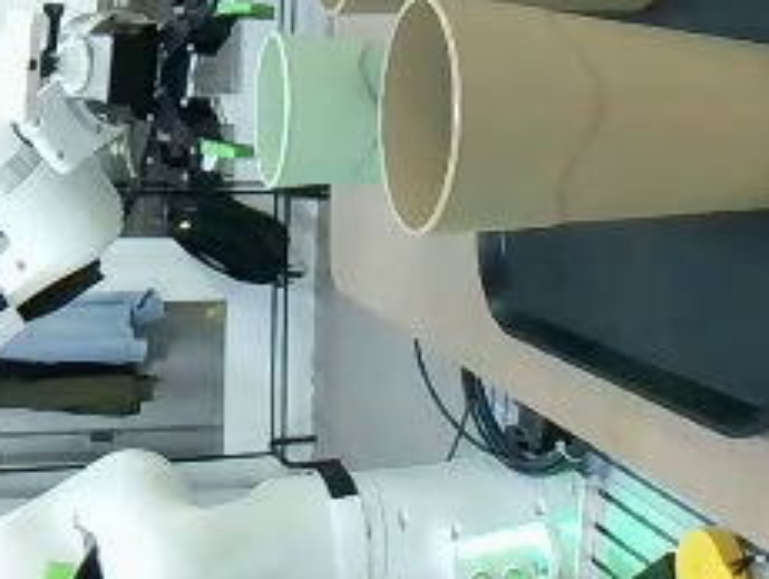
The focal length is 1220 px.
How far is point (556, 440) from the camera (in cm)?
97.1
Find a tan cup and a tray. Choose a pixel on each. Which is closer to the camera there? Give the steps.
Tan cup: at (526, 118), depth ≈ 39.8 cm
Tray: at (690, 312), depth ≈ 54.9 cm
Compare the depths: 39.8 < 54.9
Closer: tan cup
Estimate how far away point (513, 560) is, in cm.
95.9
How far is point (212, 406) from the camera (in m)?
4.212
